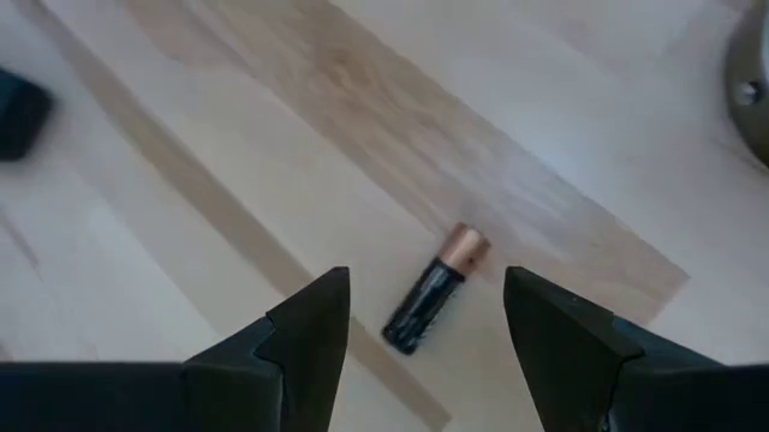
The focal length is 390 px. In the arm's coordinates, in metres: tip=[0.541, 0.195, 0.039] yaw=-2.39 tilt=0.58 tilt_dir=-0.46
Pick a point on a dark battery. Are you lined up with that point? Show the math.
Dark battery: pixel (452, 265)
Spot straight below the gripper: (437, 284)
Gap right in the picture ≈ 0.005 m
Gap up in the picture ≈ 0.007 m
Picture right, in the arm's axes = (cos(yaw), sin(yaw)) = (cos(-2.39), sin(-2.39)) = (-0.731, -0.683)
Picture up, in the arm's axes = (-sin(yaw), cos(yaw)) = (0.683, -0.731)
Move = gap right × picture right + gap up × picture up = 0.005 × (-0.731, -0.683) + 0.007 × (0.683, -0.731) = (0.001, -0.009) m
Goal = tip + move = (0.541, 0.195) + (0.001, -0.009) = (0.542, 0.186) m
Distance to move = √(0.001² + (-0.009)²) = 0.009 m
Lined up (within 0.02 m)? 0.009 < 0.02, so yes
